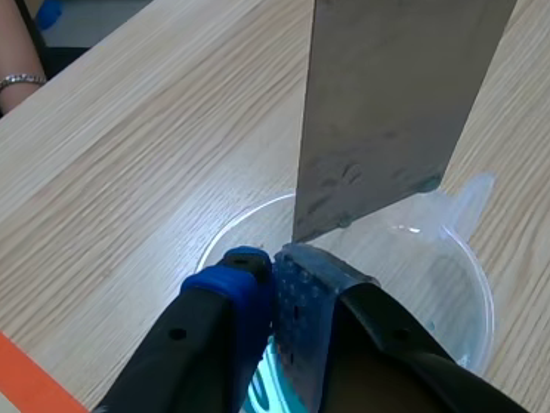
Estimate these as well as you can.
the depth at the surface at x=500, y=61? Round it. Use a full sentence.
Measured from the camera, the surface at x=500, y=61 is 0.38 m away.
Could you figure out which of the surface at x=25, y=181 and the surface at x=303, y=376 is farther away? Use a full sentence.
In this photo, of the surface at x=25, y=181 and the surface at x=303, y=376, the more distant one is the surface at x=25, y=181.
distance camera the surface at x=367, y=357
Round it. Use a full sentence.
Measured from the camera, the surface at x=367, y=357 is 0.08 m away.
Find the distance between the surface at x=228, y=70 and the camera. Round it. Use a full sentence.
The surface at x=228, y=70 appears at a camera distance of 0.39 m.
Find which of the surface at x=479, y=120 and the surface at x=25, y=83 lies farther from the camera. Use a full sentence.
Seen from the camera, of the surface at x=479, y=120 and the surface at x=25, y=83 the further one is the surface at x=25, y=83.
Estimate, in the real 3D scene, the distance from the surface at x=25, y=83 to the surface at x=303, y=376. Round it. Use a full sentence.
The surface at x=303, y=376 lies at a distance from the surface at x=25, y=83 of about 0.56 m.
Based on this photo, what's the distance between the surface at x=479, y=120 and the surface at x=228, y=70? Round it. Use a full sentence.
The Euclidean distance from the surface at x=479, y=120 to the surface at x=228, y=70 measures 0.16 m.
